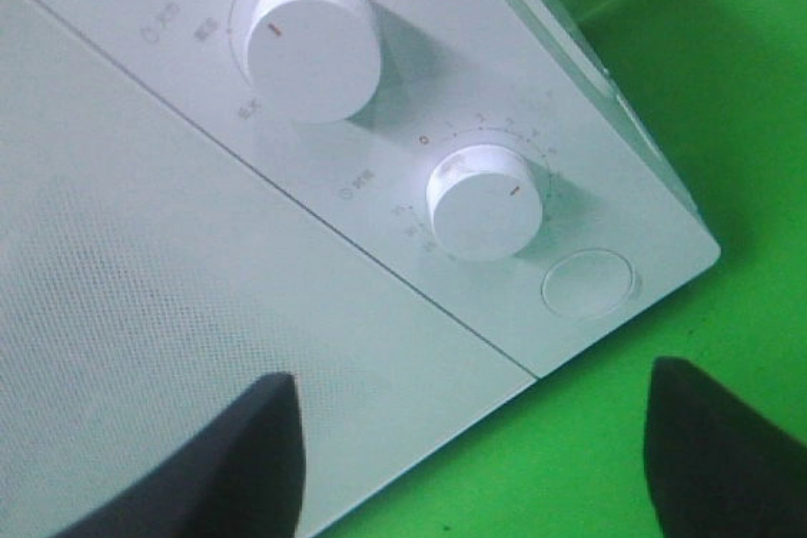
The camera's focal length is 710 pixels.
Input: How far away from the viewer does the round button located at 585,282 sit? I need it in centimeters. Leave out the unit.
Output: 27.2
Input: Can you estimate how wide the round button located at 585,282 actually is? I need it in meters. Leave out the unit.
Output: 0.035
